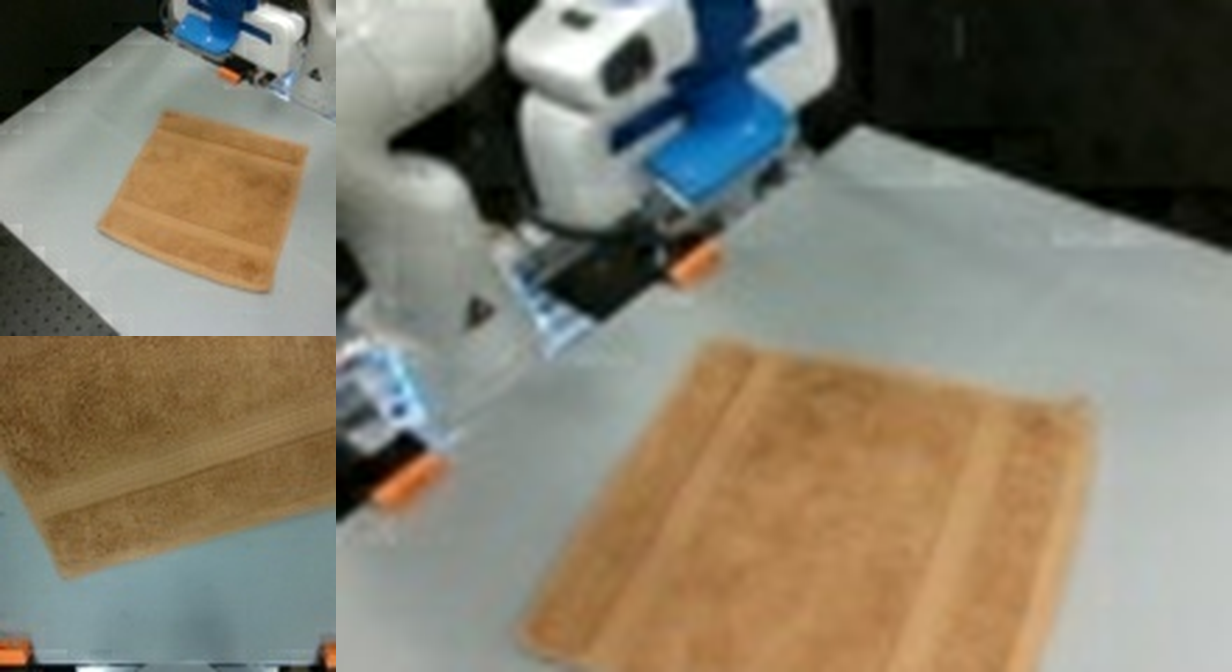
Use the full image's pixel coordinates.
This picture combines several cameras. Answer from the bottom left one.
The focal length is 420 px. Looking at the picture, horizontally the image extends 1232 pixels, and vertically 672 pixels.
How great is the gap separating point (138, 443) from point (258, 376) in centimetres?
9.5

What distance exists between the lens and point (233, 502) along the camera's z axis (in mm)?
324

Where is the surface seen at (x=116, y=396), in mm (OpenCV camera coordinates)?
(-45, -83, 292)

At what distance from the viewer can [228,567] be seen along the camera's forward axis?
35.4 centimetres

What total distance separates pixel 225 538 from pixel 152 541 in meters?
0.059

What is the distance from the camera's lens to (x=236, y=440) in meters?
0.305

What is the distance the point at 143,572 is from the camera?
1.171 feet

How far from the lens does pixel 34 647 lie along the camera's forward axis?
389 mm

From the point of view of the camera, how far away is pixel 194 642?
1.272 ft

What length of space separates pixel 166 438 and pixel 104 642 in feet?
0.650

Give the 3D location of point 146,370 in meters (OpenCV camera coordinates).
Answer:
(-0.023, -0.098, 0.286)

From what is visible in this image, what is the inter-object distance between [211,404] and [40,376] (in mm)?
116

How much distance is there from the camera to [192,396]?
292 mm

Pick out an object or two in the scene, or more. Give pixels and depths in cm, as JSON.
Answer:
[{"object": "towel", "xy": [169, 440], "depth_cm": 30.5}]

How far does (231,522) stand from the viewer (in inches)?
13.04
